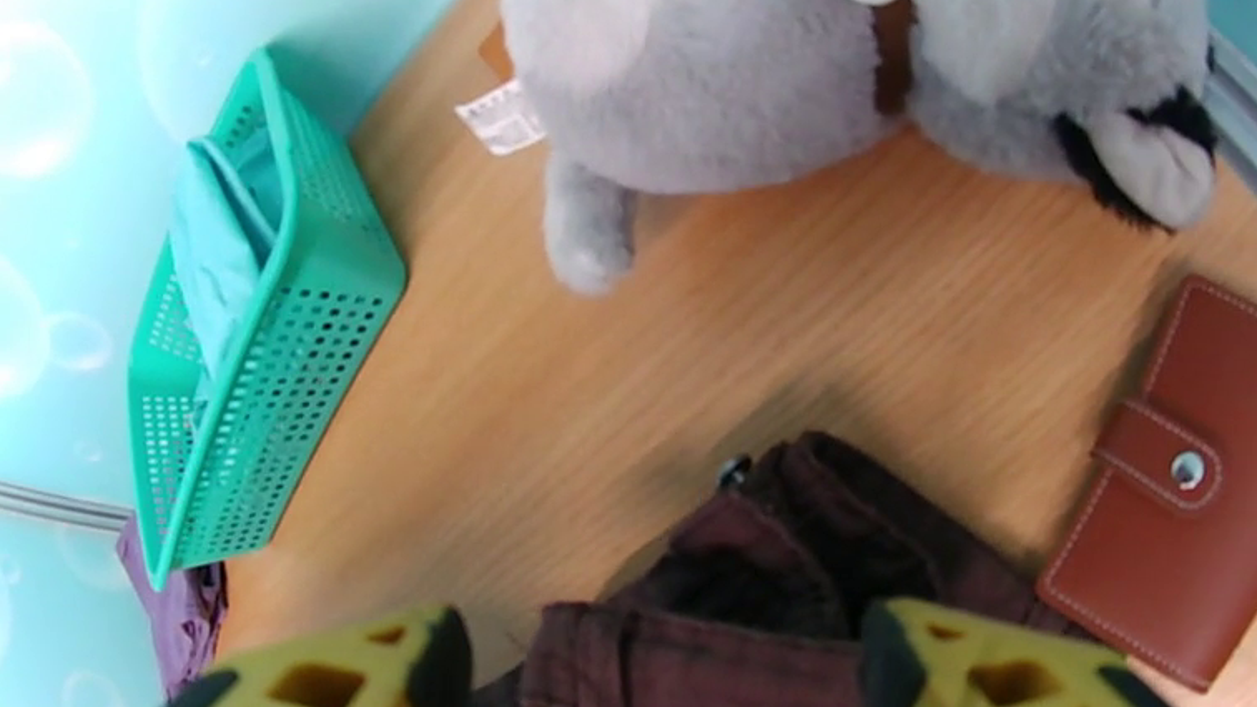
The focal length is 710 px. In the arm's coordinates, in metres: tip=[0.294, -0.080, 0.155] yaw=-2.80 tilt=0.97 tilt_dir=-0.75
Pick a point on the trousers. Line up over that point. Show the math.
Trousers: at (715, 669)
Going straight down, the gripper lands at: (903, 573)
Gap right in the picture: about -0.040 m
Gap up in the picture: about -0.022 m
Picture right, in the arm's axes = (cos(yaw), sin(yaw)) = (cos(-2.80), sin(-2.80)) = (-0.942, -0.335)
Picture up, in the arm's axes = (-sin(yaw), cos(yaw)) = (0.335, -0.942)
Move = gap right * picture right + gap up * picture up = -0.040 * (-0.942, -0.335) + (-0.022) * (0.335, -0.942) = (0.030, 0.034) m
New position = tip + move = (0.294, -0.080) + (0.030, 0.034) = (0.324, -0.046) m
Length of the move = sqrt(0.030^2 + 0.034^2) = 0.045 m
Lined up already (within 0.02 m)? 0.045 >= 0.02, so no
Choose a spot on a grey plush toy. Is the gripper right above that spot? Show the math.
Grey plush toy: at (700, 47)
Going straight down, the gripper lands at: (903, 573)
Gap right in the picture: about -0.022 m
Gap up in the picture: about 0.145 m
Picture right, in the arm's axes = (cos(yaw), sin(yaw)) = (cos(-2.80), sin(-2.80)) = (-0.942, -0.335)
Picture up, in the arm's axes = (-sin(yaw), cos(yaw)) = (0.335, -0.942)
Move = gap right * picture right + gap up * picture up = -0.022 * (-0.942, -0.335) + 0.145 * (0.335, -0.942) = (0.069, -0.129) m
New position = tip + move = (0.294, -0.080) + (0.069, -0.129) = (0.363, -0.209) m
Length of the move = sqrt(0.069^2 + (-0.129)^2) = 0.146 m
Lined up (within 0.02 m)? 0.146 >= 0.02, so no
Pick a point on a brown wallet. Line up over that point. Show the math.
Brown wallet: at (1168, 564)
Going straight down, the gripper lands at: (903, 573)
Gap right in the picture: about 0.081 m
Gap up in the picture: about -0.008 m
Picture right, in the arm's axes = (cos(yaw), sin(yaw)) = (cos(-2.80), sin(-2.80)) = (-0.942, -0.335)
Picture up, in the arm's axes = (-sin(yaw), cos(yaw)) = (0.335, -0.942)
Move = gap right * picture right + gap up * picture up = 0.081 * (-0.942, -0.335) + (-0.008) * (0.335, -0.942) = (-0.079, -0.020) m
New position = tip + move = (0.294, -0.080) + (-0.079, -0.020) = (0.215, -0.100) m
Length of the move = sqrt((-0.079)^2 + (-0.020)^2) = 0.081 m
Lined up already (within 0.02 m)? 0.081 >= 0.02, so no
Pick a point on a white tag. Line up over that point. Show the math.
White tag: at (502, 118)
Going straight down, the gripper lands at: (903, 573)
Gap right in the picture: about -0.104 m
Gap up in the picture: about 0.154 m
Picture right, in the arm's axes = (cos(yaw), sin(yaw)) = (cos(-2.80), sin(-2.80)) = (-0.942, -0.335)
Picture up, in the arm's axes = (-sin(yaw), cos(yaw)) = (0.335, -0.942)
Move = gap right * picture right + gap up * picture up = -0.104 * (-0.942, -0.335) + 0.154 * (0.335, -0.942) = (0.150, -0.110) m
New position = tip + move = (0.294, -0.080) + (0.150, -0.110) = (0.444, -0.190) m
Length of the move = sqrt(0.150^2 + (-0.110)^2) = 0.186 m
Lined up already (within 0.02 m)? 0.186 >= 0.02, so no
